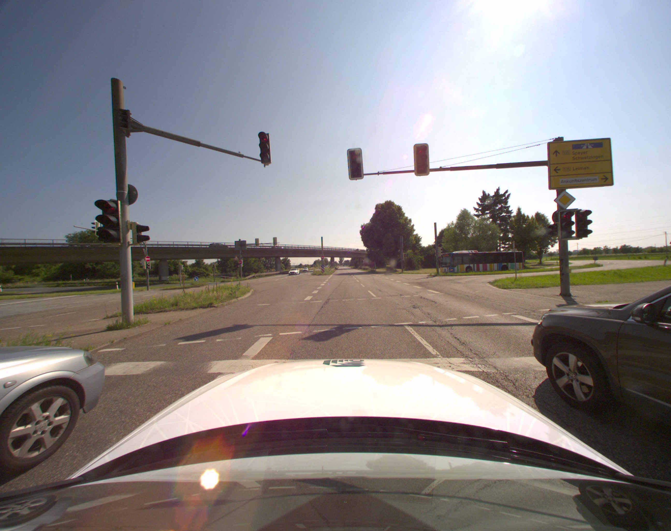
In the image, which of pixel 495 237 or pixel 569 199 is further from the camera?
pixel 495 237

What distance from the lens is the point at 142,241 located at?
22.9 ft

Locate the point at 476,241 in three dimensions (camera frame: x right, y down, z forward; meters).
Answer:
(24.30, -3.90, 44.70)

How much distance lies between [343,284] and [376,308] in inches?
479

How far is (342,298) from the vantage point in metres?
11.6

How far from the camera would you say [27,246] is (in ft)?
113

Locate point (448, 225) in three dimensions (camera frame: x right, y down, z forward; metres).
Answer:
(20.96, -7.36, 48.43)

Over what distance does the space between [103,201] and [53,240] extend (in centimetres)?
4618

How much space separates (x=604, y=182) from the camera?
34.7 ft

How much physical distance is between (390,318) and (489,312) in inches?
125

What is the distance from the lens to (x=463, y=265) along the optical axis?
32700 millimetres

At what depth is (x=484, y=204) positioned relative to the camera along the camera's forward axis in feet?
191

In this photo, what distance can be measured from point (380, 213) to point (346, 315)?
4642cm

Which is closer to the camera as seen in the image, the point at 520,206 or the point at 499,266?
the point at 499,266

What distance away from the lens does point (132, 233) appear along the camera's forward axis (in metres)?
6.88

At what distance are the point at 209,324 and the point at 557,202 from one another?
559 inches

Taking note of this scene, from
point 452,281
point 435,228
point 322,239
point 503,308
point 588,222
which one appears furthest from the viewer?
point 322,239

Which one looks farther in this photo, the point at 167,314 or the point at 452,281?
the point at 452,281

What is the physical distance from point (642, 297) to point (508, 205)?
66154mm

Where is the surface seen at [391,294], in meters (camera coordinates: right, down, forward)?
(2.64, 1.55, 12.93)

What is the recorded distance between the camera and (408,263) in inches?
2483

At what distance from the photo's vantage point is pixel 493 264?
33820 mm

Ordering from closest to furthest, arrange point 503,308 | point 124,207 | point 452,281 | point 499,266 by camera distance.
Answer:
point 124,207, point 503,308, point 452,281, point 499,266
